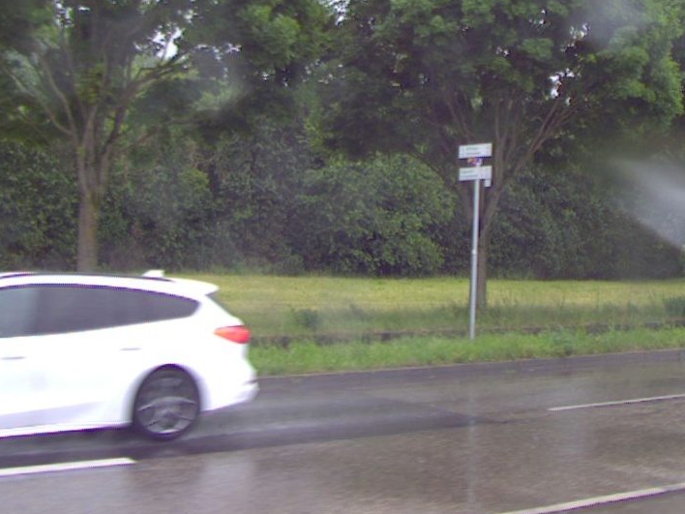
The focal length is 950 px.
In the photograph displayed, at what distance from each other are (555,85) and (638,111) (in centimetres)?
242

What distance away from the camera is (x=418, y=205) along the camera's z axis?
192 feet

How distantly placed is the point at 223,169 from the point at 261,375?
4436 cm

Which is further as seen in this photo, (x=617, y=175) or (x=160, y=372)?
(x=617, y=175)

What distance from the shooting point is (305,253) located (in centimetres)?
5325

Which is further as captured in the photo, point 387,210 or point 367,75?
point 387,210

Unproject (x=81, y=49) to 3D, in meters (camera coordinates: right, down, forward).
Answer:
(-4.53, -3.45, 16.62)

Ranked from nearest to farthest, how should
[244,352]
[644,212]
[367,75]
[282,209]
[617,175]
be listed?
[244,352] < [367,75] < [617,175] < [282,209] < [644,212]

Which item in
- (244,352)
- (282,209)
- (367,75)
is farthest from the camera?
(282,209)

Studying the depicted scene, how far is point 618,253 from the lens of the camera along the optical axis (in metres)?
68.5

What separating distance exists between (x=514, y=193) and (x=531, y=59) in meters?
40.7

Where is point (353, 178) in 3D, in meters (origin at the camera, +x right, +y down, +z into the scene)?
(0.63, -4.18, 52.84)

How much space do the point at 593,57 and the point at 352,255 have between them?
35.6 metres

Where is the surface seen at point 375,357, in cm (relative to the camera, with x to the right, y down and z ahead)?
(48, 138, 1357)

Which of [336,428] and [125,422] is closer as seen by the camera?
[125,422]

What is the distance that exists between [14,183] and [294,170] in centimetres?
1534

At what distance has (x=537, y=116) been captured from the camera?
2535 centimetres

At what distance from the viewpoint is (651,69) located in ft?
70.9

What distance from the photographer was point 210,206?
52.1 m

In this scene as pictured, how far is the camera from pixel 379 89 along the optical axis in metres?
20.7

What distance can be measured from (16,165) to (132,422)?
4075 cm

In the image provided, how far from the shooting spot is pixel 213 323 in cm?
884

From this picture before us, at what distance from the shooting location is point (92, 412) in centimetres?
814
